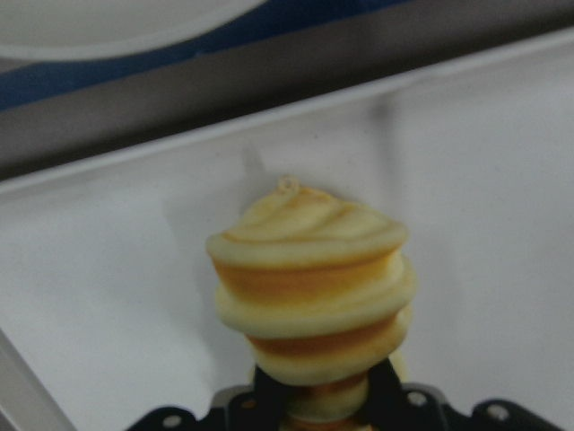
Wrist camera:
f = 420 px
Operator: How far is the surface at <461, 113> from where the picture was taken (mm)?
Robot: 126
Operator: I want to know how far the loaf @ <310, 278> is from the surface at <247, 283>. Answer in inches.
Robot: 0.7
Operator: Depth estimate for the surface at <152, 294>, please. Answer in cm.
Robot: 15.6
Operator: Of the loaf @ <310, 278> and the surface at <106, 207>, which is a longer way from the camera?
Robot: surface at <106, 207>
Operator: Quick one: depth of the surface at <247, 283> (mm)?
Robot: 114
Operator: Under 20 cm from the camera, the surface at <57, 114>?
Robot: yep
